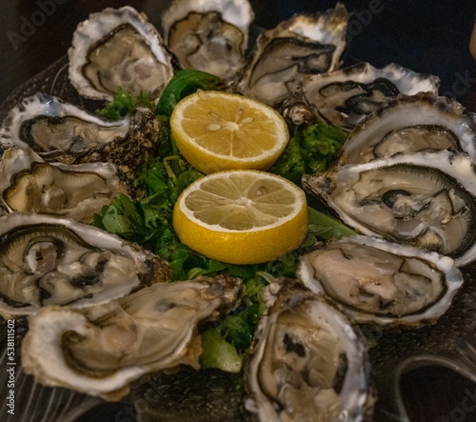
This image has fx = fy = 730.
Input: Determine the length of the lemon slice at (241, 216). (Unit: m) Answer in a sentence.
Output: End to end, the lemon slice at (241, 216) spans about 0.064 meters.
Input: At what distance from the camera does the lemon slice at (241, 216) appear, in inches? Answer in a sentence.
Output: Seen from the camera, the lemon slice at (241, 216) lies at a depth of 13.7 inches.
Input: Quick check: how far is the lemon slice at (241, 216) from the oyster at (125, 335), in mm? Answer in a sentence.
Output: Measured in 3D, the distance from the lemon slice at (241, 216) to the oyster at (125, 335) is 82 millimeters.
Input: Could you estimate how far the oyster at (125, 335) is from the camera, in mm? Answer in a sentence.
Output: The estimated depth of the oyster at (125, 335) from the camera is 304 millimeters.
